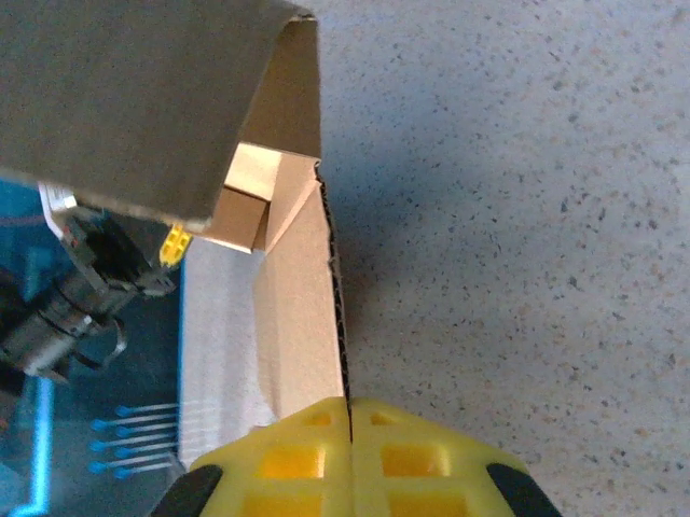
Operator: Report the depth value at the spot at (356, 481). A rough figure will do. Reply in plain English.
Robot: It's about 0.06m away.
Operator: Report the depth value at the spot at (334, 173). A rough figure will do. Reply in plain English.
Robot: It's about 0.33m away.
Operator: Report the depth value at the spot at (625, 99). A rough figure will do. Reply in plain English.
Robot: It's about 0.16m away.
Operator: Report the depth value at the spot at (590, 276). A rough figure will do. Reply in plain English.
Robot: It's about 0.16m away.
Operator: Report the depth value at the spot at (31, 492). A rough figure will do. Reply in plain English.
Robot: It's about 0.69m away.
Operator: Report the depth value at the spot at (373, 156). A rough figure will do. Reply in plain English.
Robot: It's about 0.29m away.
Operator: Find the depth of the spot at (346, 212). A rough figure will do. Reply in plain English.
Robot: I'd say 0.32m.
